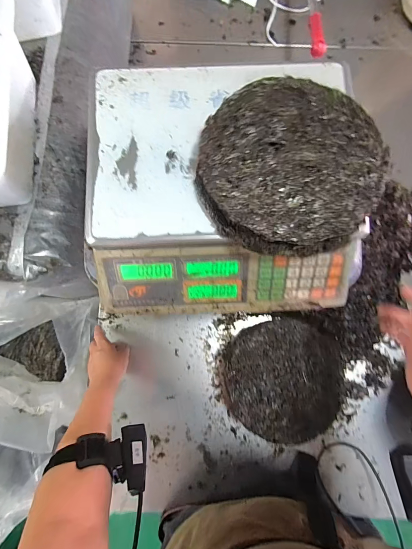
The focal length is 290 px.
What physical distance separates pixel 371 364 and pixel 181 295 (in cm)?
42.1

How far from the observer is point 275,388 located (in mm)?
494

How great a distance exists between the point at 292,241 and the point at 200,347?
0.33 meters

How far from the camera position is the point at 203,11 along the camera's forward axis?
0.73m

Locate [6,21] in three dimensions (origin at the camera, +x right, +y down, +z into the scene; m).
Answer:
(-0.258, -0.328, 0.375)

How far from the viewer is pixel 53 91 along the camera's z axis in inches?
18.62

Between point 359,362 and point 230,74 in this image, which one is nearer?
point 230,74

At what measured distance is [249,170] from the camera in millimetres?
315

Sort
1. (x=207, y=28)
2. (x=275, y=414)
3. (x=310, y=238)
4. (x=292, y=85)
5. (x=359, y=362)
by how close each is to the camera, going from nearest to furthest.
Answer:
(x=310, y=238), (x=292, y=85), (x=275, y=414), (x=359, y=362), (x=207, y=28)

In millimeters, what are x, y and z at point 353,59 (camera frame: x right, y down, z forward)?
(361, -526, 707)

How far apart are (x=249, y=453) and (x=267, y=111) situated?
0.55 metres

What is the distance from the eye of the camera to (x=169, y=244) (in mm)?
343

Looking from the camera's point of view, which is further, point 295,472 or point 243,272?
point 295,472

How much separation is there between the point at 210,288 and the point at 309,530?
0.32 m

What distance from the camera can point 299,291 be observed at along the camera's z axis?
0.39 metres

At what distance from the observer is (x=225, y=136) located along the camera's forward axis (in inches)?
12.56

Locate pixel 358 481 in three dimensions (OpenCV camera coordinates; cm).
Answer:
(27.8, 37.8, 52.8)

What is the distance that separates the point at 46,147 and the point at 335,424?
696 mm

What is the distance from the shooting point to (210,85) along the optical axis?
36.0cm

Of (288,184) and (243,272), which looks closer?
(288,184)

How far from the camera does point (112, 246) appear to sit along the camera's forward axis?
0.34m

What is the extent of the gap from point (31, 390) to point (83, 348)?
0.28 metres

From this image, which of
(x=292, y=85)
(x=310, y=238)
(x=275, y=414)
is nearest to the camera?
(x=310, y=238)
